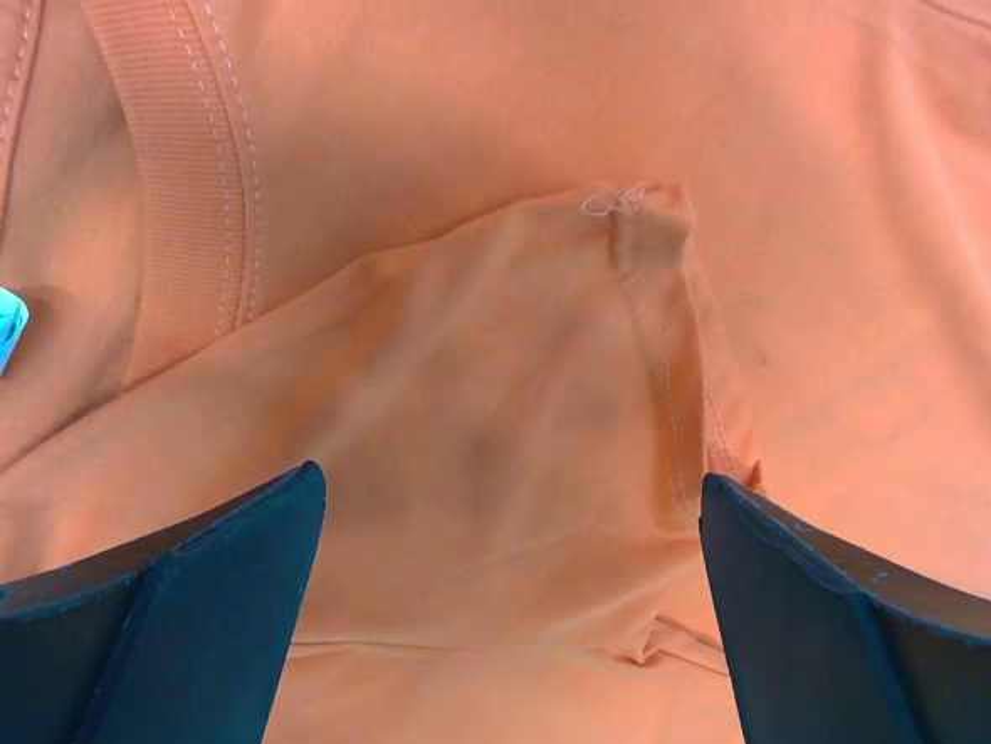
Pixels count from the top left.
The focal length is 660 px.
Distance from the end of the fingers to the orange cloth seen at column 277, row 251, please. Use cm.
7.8
